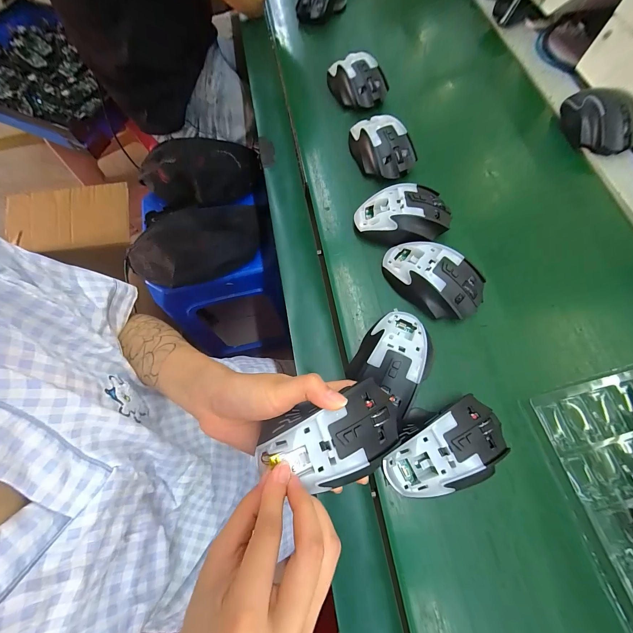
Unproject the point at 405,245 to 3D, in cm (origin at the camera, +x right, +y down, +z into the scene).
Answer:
(10.8, -8.5, 34.0)

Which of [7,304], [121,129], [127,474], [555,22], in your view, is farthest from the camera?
[121,129]

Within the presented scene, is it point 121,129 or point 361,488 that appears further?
point 121,129

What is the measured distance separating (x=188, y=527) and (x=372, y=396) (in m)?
0.290

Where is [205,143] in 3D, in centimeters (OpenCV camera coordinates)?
(-22.8, -35.5, 57.7)

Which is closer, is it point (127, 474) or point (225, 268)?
point (127, 474)

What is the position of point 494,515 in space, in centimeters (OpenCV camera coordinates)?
(16.3, 18.2, 25.7)

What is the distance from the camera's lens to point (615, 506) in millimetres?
251

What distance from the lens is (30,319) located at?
0.215 metres

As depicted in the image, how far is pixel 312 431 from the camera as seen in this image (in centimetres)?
20.1

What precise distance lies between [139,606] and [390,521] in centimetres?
22.1

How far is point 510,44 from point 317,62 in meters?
0.379

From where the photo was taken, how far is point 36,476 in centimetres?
18.5

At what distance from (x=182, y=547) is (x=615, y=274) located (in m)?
0.871

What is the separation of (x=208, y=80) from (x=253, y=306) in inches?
26.38

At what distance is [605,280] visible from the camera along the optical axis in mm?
580

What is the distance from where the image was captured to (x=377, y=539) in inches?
9.94

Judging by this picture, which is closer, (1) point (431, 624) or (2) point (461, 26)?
(1) point (431, 624)

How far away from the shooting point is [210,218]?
1.838 ft

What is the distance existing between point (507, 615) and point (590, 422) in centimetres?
19.0

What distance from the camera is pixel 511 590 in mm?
241

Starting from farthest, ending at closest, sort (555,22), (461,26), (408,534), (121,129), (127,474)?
(121,129), (461,26), (555,22), (408,534), (127,474)

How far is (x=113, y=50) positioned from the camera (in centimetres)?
57.0
